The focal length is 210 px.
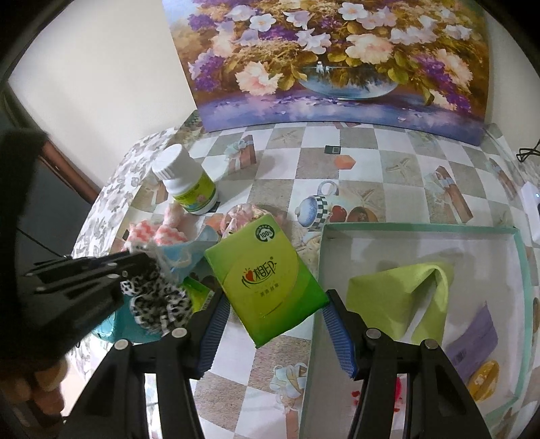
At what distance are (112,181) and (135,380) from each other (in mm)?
655

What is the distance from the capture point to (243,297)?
0.104 m

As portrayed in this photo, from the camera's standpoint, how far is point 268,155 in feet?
1.041

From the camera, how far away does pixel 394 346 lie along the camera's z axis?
0.063m

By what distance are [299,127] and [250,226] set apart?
0.969ft

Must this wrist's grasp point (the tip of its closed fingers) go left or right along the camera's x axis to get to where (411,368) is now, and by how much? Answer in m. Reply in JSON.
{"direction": "right", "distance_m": 0.055}

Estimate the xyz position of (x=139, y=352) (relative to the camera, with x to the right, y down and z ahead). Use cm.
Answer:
(-5.6, 4.8, 6.4)

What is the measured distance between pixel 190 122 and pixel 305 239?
1.386ft

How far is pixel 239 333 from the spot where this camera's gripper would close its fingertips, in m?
0.109

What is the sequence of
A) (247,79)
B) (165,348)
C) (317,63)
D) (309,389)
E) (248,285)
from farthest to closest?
1. (247,79)
2. (317,63)
3. (309,389)
4. (248,285)
5. (165,348)

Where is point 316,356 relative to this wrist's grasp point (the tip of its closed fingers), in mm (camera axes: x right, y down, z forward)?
(41, 78, 45)

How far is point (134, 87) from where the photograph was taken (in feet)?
1.275

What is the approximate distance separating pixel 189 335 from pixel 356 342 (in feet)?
0.222

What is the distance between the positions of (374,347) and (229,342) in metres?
0.179

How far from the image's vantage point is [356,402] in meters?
0.141

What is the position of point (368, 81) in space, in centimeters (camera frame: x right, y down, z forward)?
(15.5, -25.5, 24.1)

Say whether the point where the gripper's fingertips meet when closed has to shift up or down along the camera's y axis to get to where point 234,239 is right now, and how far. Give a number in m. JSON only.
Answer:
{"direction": "up", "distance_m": 0.035}

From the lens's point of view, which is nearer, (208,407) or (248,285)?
(248,285)

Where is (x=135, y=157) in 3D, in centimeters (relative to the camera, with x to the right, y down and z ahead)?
(-41.4, -24.3, 48.9)

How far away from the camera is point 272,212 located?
0.265 m

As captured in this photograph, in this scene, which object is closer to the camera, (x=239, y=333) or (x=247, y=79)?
(x=239, y=333)

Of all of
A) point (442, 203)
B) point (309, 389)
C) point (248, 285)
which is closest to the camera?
point (248, 285)

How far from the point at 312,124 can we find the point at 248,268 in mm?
324

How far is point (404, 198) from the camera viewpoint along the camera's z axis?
0.730ft

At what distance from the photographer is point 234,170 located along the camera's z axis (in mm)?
323

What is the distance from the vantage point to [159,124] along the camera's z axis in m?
0.512

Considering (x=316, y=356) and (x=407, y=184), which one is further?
(x=407, y=184)
